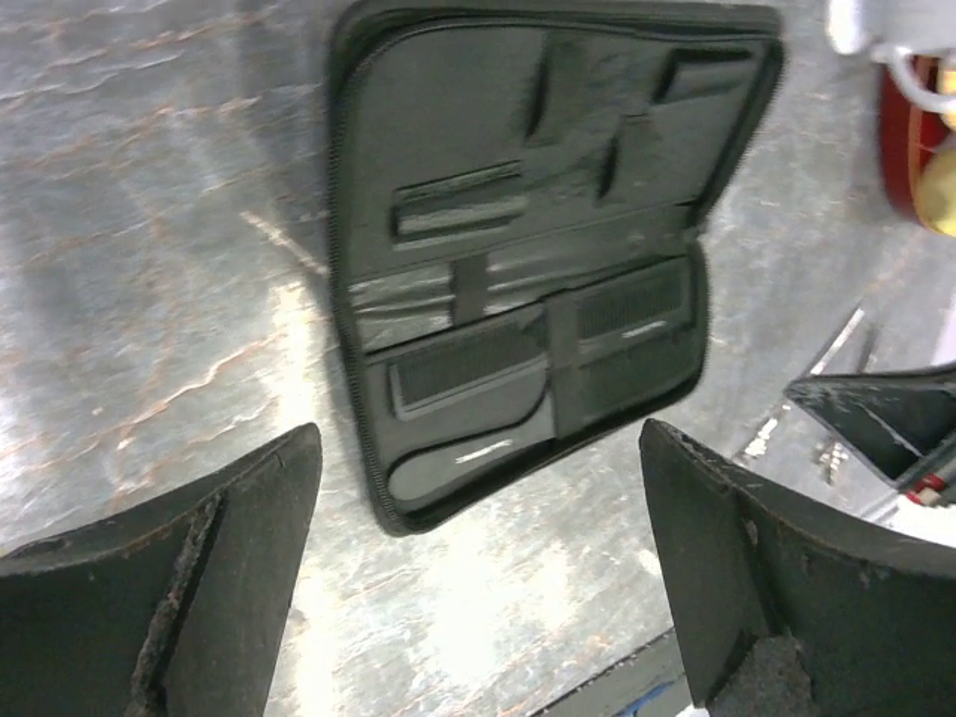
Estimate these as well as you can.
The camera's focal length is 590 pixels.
Input: How far in front of the tool tip does the case sit along the approach axis, ignoring sideways offset? Report lengths in centimetres.
Output: 12.6cm
Input: Measure the sideways offset of the case from the jaws. Report lengths in centimetres.
Output: 2.0cm to the right
